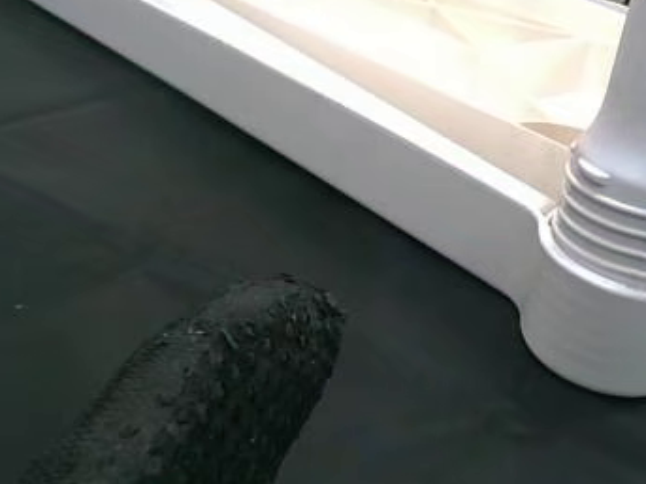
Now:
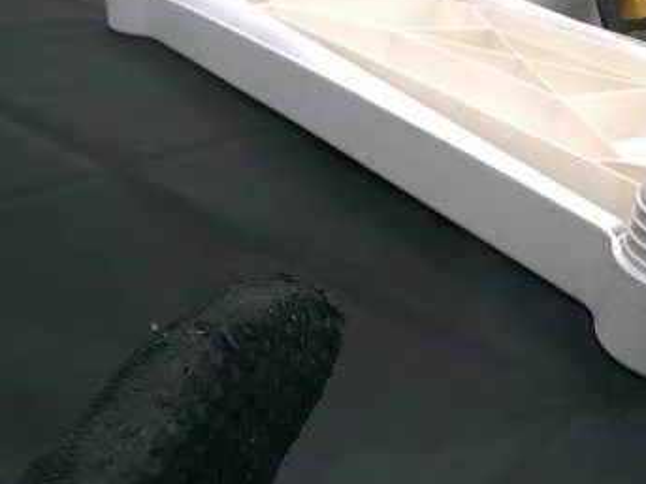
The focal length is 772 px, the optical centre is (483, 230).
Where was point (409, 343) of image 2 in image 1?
hidden
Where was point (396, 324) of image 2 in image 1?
hidden
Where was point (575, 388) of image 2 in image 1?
[494, 408]
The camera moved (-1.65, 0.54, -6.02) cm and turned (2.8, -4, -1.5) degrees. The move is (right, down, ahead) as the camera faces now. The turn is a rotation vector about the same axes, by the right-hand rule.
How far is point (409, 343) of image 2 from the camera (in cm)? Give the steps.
Same point in image 1: hidden, so can't triangulate
Estimated depth: about 28.8 cm
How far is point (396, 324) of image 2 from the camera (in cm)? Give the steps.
Same point in image 1: hidden, so can't triangulate
Estimated depth: about 29.5 cm
